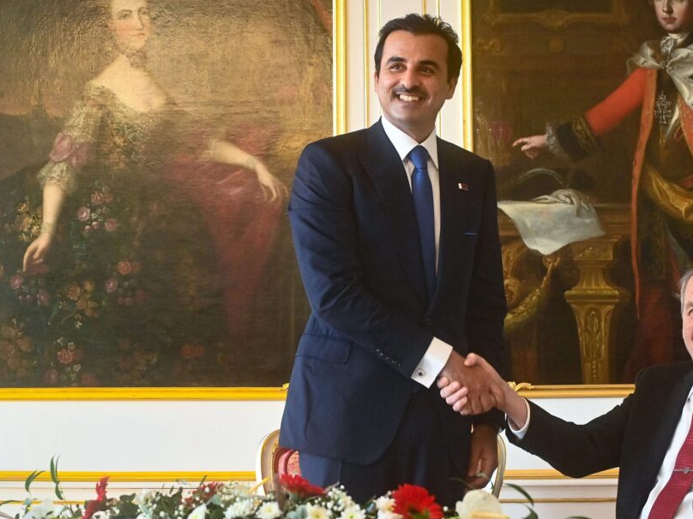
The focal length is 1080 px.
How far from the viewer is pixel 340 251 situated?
9.17 feet

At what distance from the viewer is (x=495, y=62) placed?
15.9ft

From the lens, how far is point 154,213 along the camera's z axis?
493 centimetres

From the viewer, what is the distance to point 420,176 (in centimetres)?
294

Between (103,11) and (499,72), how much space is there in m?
1.85

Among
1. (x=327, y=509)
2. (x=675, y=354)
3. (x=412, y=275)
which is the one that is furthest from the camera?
(x=675, y=354)

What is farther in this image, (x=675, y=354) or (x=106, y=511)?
(x=675, y=354)

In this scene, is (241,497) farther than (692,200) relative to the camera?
No

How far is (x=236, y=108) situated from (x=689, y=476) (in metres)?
2.76

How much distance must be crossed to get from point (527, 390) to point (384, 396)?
2153 millimetres

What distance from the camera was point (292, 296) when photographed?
4.87 metres

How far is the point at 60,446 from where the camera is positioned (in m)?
4.87

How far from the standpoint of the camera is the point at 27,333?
194 inches

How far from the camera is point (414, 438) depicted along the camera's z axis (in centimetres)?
271

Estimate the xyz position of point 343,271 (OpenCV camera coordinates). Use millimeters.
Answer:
(-7, 32, 2765)

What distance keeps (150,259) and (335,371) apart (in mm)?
2331

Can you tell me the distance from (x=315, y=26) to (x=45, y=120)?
4.29ft

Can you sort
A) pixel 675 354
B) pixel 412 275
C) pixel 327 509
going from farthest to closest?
pixel 675 354 → pixel 412 275 → pixel 327 509

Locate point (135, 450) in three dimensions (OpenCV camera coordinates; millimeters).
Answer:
(-941, 854, 4822)

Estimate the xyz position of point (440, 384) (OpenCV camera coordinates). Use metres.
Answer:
(0.24, 0.31, 2.69)

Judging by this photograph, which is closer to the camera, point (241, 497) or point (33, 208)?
point (241, 497)

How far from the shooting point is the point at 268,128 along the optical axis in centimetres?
494

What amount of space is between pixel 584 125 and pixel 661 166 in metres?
0.39
